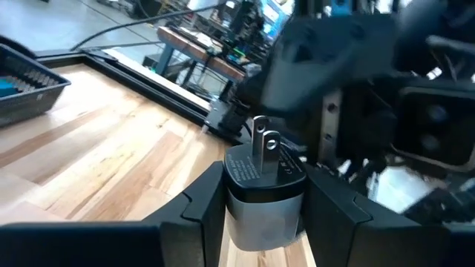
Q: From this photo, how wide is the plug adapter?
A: Something like 2.9 centimeters.
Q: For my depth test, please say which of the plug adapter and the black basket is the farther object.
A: The black basket, by depth.
